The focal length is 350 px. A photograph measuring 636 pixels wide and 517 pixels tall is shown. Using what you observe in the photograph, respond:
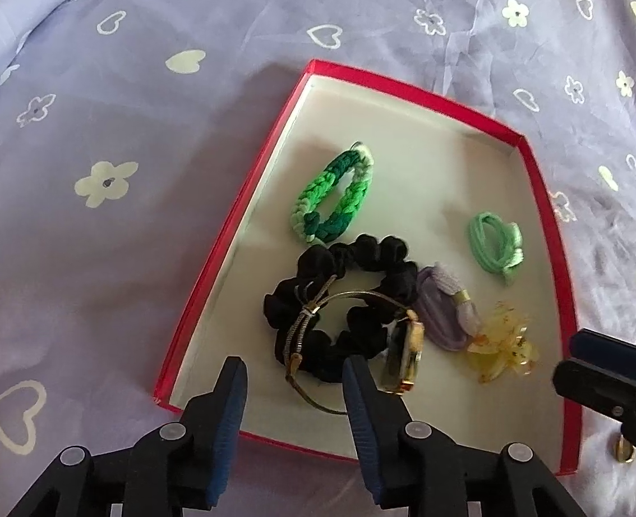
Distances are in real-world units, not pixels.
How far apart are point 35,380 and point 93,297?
5.4 cm

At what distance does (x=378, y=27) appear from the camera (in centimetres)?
32.1

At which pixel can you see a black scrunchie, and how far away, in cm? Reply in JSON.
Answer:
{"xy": [359, 261], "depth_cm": 18.1}

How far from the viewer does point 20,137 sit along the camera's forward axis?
0.192 metres

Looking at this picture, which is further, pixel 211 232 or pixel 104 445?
pixel 211 232

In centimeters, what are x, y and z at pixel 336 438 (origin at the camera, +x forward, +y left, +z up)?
(14.0, -0.9, -8.0)

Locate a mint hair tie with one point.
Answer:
[494,242]

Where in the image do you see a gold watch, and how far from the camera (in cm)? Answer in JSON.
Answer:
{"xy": [404, 360], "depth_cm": 14.4}

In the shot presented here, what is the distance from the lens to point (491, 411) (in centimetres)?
15.9

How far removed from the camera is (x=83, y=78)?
235 millimetres

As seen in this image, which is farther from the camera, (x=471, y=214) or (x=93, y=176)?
(x=471, y=214)

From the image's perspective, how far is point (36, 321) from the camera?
0.437 ft

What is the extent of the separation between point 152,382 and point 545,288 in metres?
0.248

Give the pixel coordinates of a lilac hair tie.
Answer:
[449, 315]

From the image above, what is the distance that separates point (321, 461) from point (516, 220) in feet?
0.745

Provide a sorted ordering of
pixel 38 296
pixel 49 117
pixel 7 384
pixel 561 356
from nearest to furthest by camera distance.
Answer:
1. pixel 7 384
2. pixel 38 296
3. pixel 561 356
4. pixel 49 117

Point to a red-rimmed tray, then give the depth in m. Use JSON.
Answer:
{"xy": [227, 253], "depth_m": 0.169}

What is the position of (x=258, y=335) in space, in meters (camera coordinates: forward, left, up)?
(0.160, 0.028, -0.037)

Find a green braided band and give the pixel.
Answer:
(334, 200)

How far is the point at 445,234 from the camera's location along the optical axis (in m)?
0.219

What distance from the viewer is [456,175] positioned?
257 mm

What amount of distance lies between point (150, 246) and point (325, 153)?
5.29 inches

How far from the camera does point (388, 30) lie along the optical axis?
323mm
